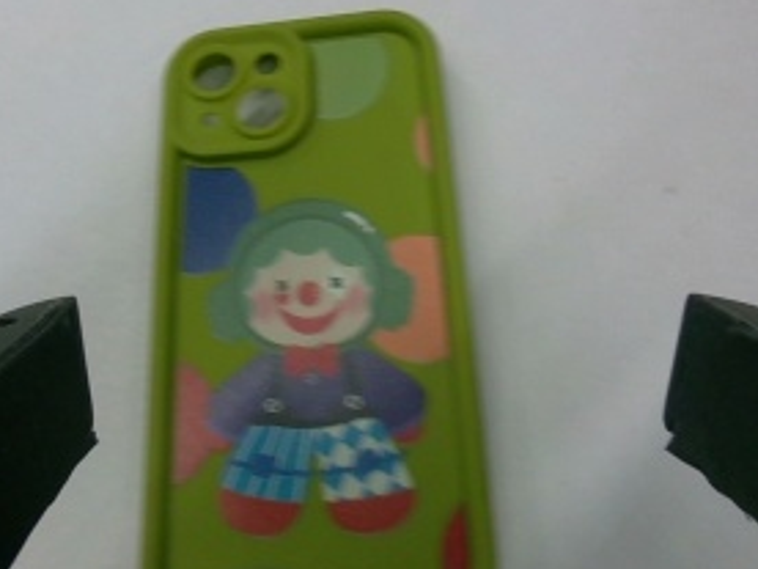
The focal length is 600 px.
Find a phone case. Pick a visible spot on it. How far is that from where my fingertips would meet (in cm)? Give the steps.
Where the fingertips would meet: at (380, 312), depth ≈ 11.4 cm
Phone case: at (319, 485), depth ≈ 13.1 cm
Forward = object depth - fingertip depth = 13.1 - 11.4 = 1.7 cm
Right of the fingertips ≈ -1.2 cm
Down from the fingertips ≈ 3.9 cm
Distance = √(forward² + right² + down²) = √(1.7² + (-1.2)² + 3.9²) = 4.4 cm
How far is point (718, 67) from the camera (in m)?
0.16
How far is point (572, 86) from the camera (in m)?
0.17
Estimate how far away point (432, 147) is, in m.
0.15
